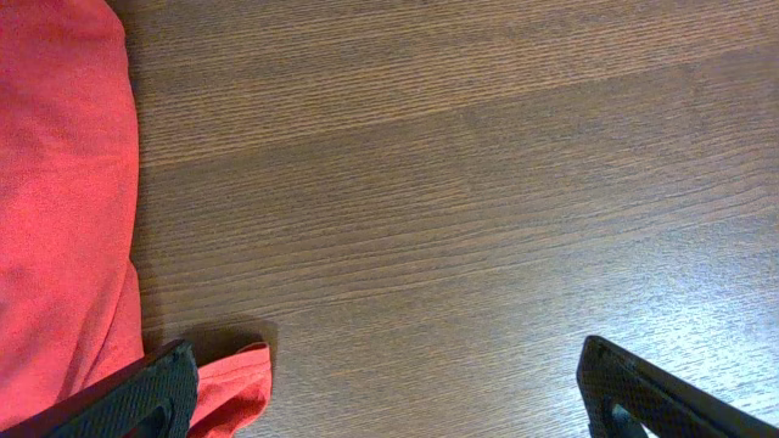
### After a 0.22 metres push forward along its pointing axis, is the end effector still shy of the red T-shirt at [61, 183]?
no

### is the red T-shirt at [61, 183] more right than the gripper fingers
no

